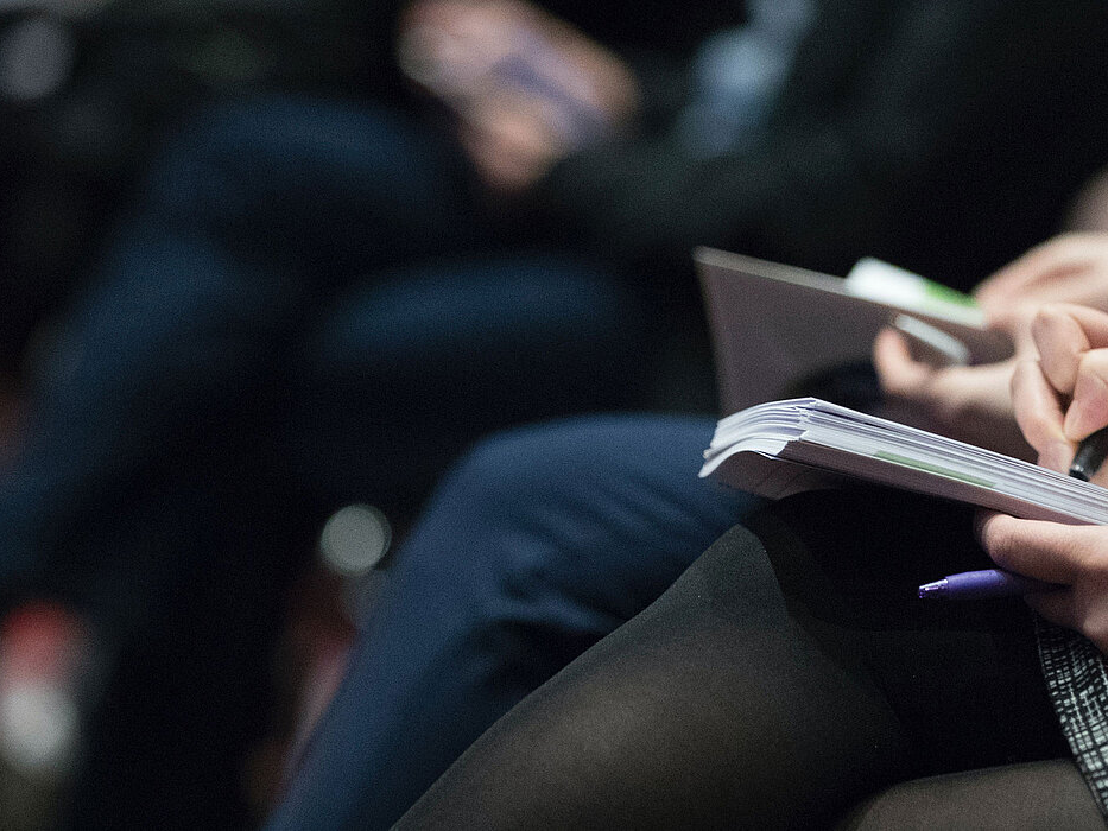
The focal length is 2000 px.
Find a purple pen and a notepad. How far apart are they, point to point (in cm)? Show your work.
Purple pen: at (982, 585), depth: about 56.4 cm
Notepad: at (932, 468), depth: about 52.7 cm
Offset across the image: about 3.8 cm
Depth offset = 56.4 - 52.7 = 3.7 cm
Total distance = sqrt(offset across the image^2 + depth offset^2) = sqrt(3.8^2 + 3.7^2) = 5.3 cm
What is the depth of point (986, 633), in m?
0.564
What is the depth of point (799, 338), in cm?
74.4
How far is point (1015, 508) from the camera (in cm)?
53.4
